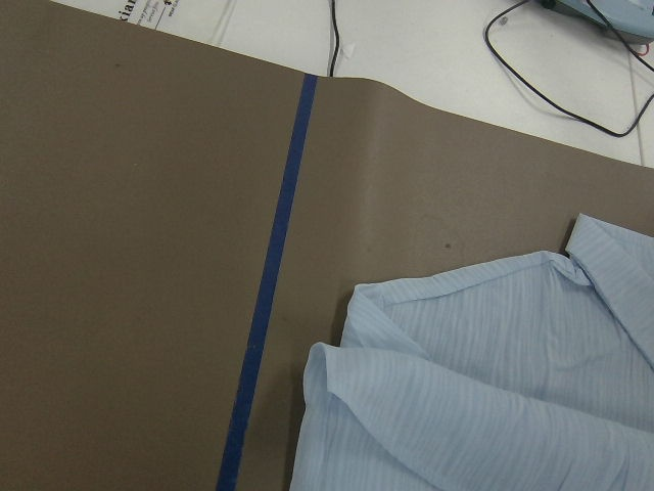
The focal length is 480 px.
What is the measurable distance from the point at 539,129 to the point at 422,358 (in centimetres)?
36.0

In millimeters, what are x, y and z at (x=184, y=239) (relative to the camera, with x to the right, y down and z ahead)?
(-90, -5, 298)

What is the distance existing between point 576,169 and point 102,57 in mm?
373

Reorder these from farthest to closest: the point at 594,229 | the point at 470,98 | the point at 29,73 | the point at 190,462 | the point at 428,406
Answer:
the point at 470,98, the point at 594,229, the point at 29,73, the point at 428,406, the point at 190,462

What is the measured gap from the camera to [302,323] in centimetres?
29.7

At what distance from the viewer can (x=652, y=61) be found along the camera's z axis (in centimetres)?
62.2

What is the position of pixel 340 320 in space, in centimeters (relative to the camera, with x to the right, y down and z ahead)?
(0.9, 4.6, 30.4)

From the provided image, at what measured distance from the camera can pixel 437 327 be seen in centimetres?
31.7

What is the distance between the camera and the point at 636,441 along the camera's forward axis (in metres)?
0.306

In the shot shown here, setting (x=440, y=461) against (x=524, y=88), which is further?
(x=524, y=88)

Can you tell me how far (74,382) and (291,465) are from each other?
12.8 cm

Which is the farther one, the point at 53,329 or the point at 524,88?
the point at 524,88

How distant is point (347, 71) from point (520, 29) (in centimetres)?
24.7

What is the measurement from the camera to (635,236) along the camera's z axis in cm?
38.0

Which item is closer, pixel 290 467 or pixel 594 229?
pixel 290 467

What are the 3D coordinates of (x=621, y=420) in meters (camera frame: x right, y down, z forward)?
(0.201, 0.118, 0.322)

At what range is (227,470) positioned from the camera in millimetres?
259

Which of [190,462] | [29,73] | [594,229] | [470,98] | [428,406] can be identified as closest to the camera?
[190,462]

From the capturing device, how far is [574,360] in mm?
330

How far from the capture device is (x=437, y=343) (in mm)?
314

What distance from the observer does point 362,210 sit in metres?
0.333

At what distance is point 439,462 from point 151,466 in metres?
0.164

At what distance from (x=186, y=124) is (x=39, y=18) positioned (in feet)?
0.424
